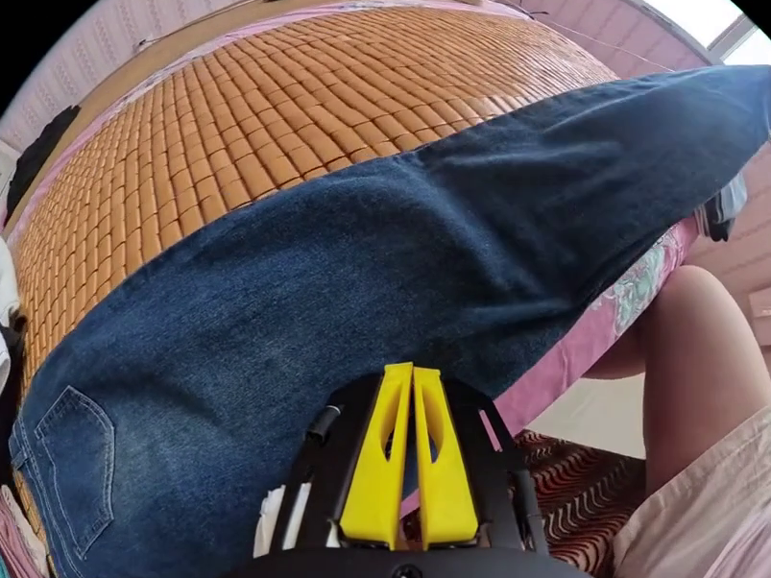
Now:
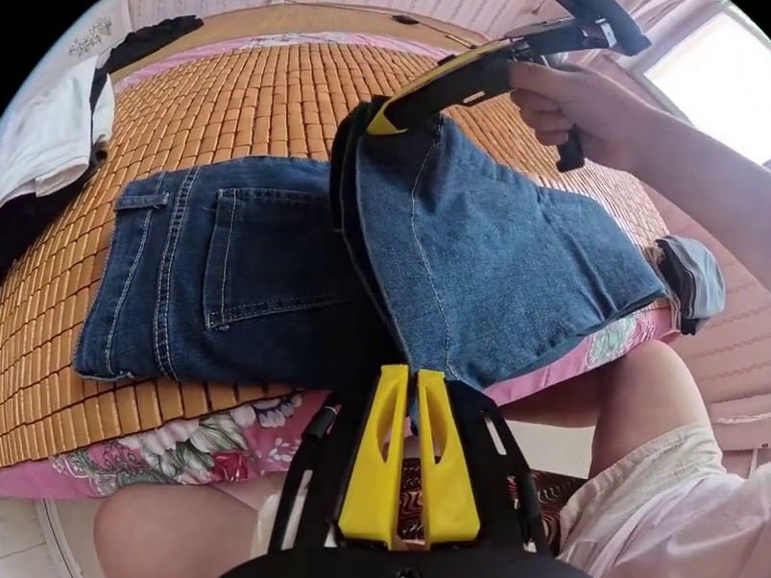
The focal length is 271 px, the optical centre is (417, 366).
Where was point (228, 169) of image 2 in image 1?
[100, 306]
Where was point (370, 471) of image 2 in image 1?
moved
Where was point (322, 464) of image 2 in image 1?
on the gripper
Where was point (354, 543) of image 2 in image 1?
on the gripper
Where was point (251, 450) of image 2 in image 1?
hidden
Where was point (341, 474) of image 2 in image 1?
on the gripper
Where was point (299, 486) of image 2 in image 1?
on the gripper
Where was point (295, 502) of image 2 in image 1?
on the gripper
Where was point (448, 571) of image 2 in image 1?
on the gripper
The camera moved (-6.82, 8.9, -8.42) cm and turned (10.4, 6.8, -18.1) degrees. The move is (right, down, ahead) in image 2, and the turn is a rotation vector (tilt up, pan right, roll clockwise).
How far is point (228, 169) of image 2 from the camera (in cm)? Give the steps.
Match in image 1: (100, 306)
Lens distortion: too large to triangulate
Depth by eye: about 19.7 cm
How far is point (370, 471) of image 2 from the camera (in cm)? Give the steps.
Match in image 1: it moved, so can't triangulate
Depth by eye: about 7.4 cm
